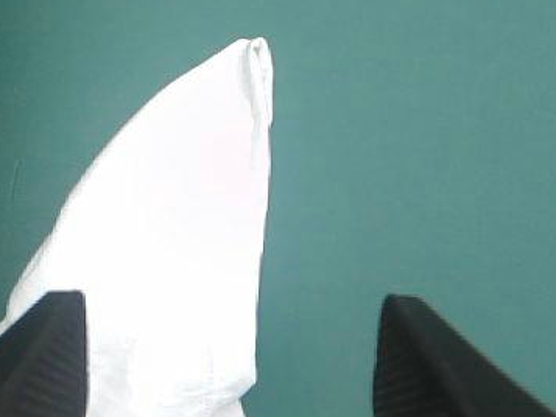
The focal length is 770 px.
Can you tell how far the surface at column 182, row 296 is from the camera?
13.6 inches
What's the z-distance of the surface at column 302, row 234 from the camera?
14.4 inches
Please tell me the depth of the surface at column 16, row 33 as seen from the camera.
14.3 inches
